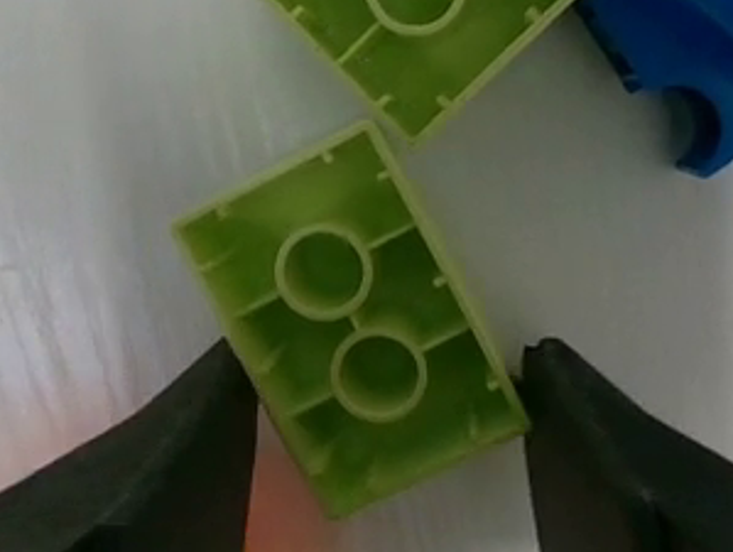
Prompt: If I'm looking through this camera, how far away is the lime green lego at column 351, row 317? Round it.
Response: Roughly 13 centimeters from the viewpoint.

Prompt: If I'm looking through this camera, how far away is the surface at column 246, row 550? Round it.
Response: Roughly 16 centimeters from the viewpoint.

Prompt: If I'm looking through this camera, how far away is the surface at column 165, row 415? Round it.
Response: Roughly 11 centimeters from the viewpoint.

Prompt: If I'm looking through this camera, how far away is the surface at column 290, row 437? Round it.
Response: Roughly 13 centimeters from the viewpoint.

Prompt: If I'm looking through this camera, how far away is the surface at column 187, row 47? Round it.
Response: Roughly 15 centimeters from the viewpoint.

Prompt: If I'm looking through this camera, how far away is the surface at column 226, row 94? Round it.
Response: Roughly 15 centimeters from the viewpoint.

